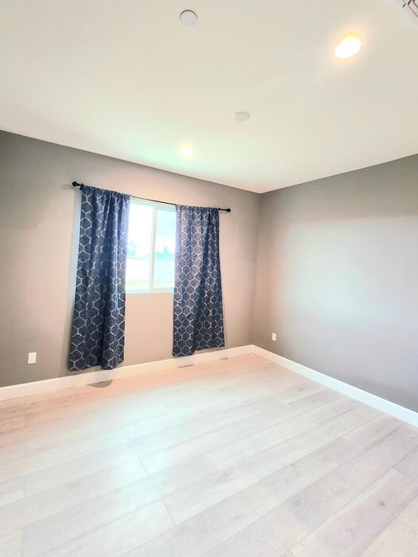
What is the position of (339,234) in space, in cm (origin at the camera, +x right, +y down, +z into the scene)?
(154, -56, 304)

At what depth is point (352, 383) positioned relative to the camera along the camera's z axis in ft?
9.79

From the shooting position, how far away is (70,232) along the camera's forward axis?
256 centimetres

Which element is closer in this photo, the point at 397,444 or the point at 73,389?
the point at 397,444

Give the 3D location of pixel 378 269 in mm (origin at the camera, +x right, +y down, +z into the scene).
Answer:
(1762, -125, 2735)

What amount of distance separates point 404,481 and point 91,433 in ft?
7.35

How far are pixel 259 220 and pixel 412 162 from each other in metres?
1.99

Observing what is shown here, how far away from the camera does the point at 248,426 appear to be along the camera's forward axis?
7.61ft

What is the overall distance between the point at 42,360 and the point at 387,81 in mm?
3566

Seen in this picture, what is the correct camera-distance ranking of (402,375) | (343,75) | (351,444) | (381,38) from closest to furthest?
(381,38) < (343,75) < (351,444) < (402,375)

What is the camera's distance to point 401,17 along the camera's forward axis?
1048 millimetres

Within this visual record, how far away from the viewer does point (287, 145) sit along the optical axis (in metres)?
2.30

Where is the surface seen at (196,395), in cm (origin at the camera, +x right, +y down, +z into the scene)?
(-15, 119, 276)

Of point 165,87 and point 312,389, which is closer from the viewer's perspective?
point 165,87

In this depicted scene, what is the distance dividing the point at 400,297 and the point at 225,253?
2074mm

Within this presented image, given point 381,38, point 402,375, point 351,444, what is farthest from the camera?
point 402,375

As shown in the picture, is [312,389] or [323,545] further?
[312,389]

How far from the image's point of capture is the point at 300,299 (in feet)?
11.5

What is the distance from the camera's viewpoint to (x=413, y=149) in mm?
2316

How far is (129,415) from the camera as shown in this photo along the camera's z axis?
234cm

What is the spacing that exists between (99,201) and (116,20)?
5.77ft

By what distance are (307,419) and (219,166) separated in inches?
108

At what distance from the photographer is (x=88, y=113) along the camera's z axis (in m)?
1.84
